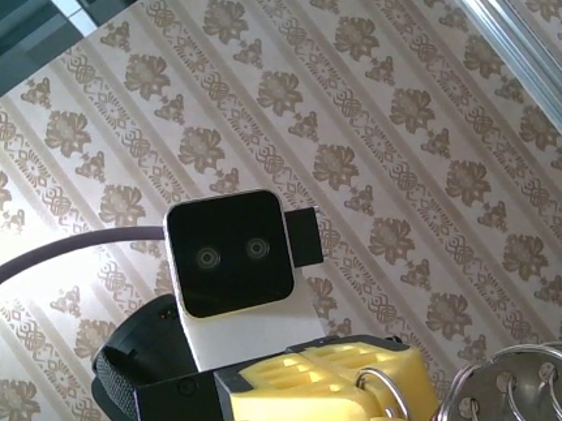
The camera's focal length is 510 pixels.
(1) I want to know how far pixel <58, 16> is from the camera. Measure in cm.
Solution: 294 cm.
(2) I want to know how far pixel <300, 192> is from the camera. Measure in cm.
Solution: 75 cm.
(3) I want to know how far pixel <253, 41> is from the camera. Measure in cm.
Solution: 78 cm.
